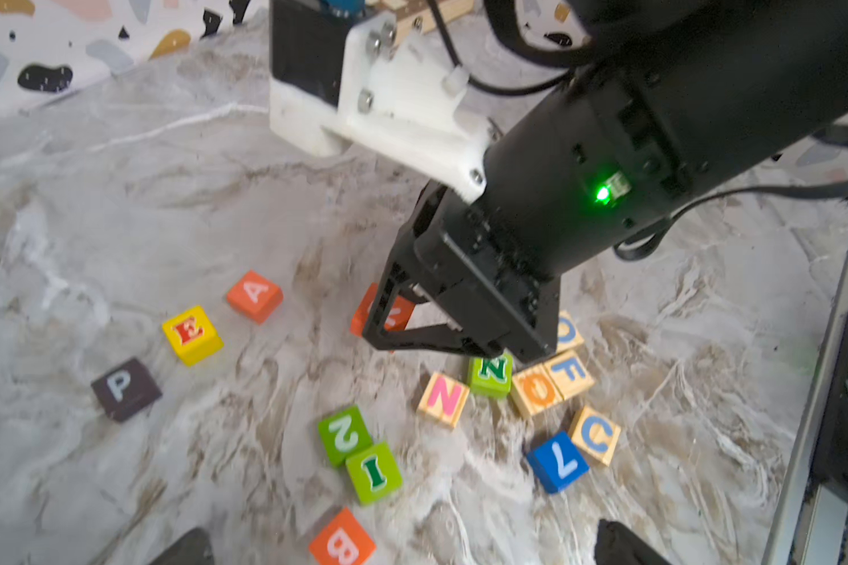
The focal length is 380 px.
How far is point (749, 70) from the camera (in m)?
0.094
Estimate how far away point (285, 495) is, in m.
0.249
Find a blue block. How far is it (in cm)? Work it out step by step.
Pixel: (557, 460)
Edges: (537, 477), (577, 449)
Apparent size = sqrt((577 - 537)^2 + (477 - 449)^2) = 49 px
True size ≈ 3.4 cm
Distance = focal length * true size / apparent size = 380 * 3.4 / 49 = 26.4 cm
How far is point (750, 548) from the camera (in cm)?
26.7
